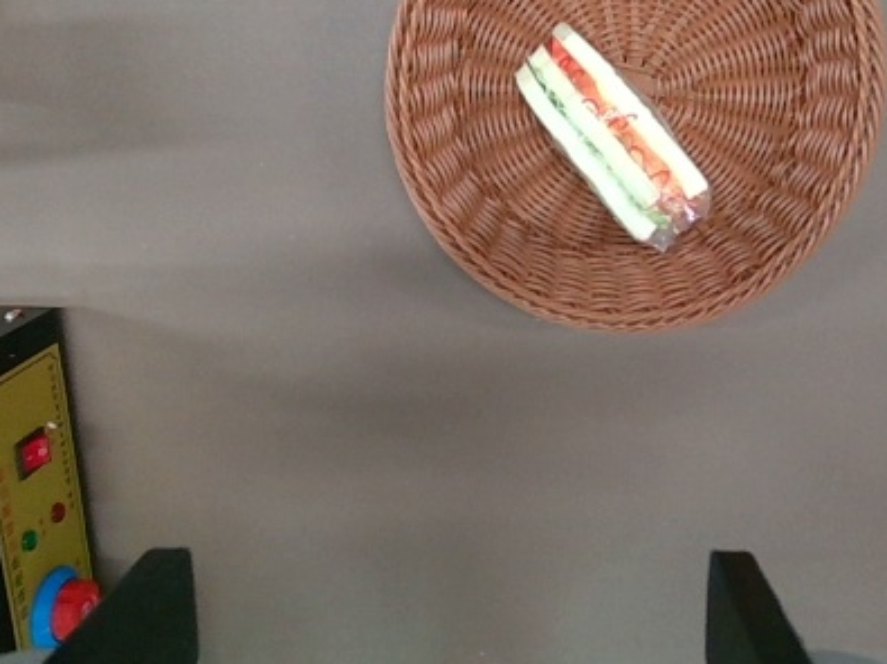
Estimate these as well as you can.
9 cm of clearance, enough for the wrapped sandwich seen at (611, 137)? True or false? True.
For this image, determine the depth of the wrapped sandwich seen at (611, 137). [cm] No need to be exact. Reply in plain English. Close to 48 cm.
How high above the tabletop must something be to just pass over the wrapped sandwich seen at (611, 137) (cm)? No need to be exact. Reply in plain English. It reaches 12 cm.
